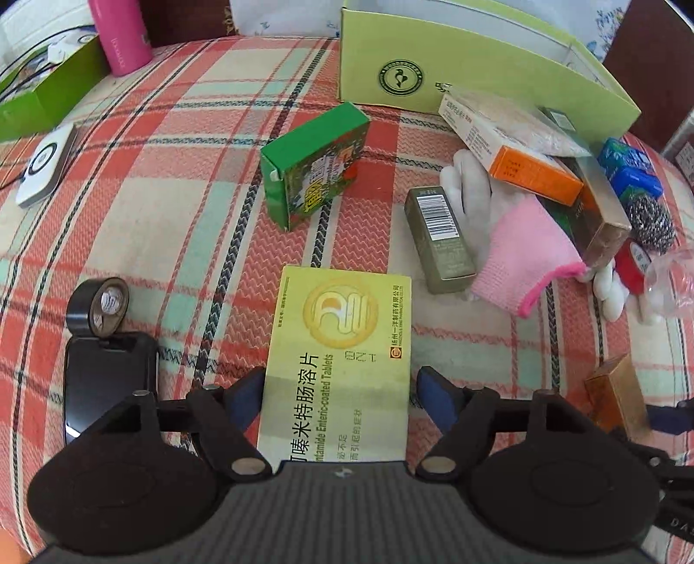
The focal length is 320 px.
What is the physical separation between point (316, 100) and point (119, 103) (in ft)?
0.735

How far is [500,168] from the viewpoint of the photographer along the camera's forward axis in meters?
0.149

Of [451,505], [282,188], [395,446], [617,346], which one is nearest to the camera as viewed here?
[451,505]

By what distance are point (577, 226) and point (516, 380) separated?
10.0 centimetres

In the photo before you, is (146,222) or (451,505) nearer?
(451,505)

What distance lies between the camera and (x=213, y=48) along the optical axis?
28.4cm

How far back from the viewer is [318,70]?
0.256 metres

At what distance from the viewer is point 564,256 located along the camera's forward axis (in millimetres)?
134

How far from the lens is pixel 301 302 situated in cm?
14.5

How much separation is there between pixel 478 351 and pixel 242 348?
0.422 feet

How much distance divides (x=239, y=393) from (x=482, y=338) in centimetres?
13.3

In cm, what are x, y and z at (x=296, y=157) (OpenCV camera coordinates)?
(-2.2, -6.4, 14.1)

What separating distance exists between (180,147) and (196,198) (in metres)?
0.061

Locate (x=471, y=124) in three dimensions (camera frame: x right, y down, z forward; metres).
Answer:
(0.081, -0.105, 0.169)

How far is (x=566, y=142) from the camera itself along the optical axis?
5.93 inches

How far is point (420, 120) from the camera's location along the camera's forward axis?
0.233 meters

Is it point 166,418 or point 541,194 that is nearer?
point 166,418

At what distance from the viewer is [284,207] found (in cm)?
16.7

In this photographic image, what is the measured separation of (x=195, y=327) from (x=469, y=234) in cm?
17.3

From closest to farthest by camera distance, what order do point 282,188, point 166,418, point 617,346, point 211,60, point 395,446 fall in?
point 166,418
point 395,446
point 282,188
point 617,346
point 211,60

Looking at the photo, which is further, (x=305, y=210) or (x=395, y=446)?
(x=305, y=210)

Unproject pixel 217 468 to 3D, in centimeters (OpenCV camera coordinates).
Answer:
(-2.7, 3.8, 5.9)

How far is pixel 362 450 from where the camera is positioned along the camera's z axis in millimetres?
121
